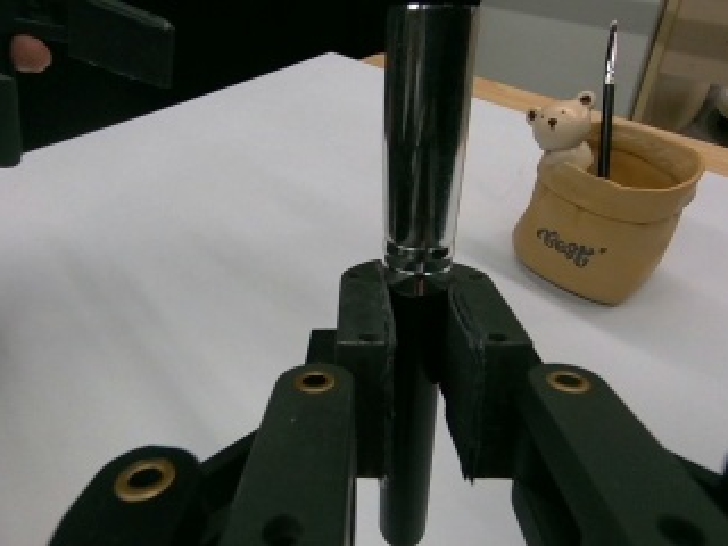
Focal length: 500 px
What depth does the camera see the surface at (x=506, y=46) at? Round it. Say it as you would aloud.
Answer: One hundred fifty-four centimetres.
Compare the depth of the surface at (x=558, y=162) and the surface at (x=153, y=137); which is closer to the camera?
Answer: The surface at (x=558, y=162).
Checking: how far is the surface at (x=48, y=317) from my camera right now? Round it. Say it as you would aloud.
Answer: Thirty centimetres.
What's the depth of the surface at (x=328, y=183) in this frame? Round it. Say it as you would aloud.
Answer: Forty centimetres.
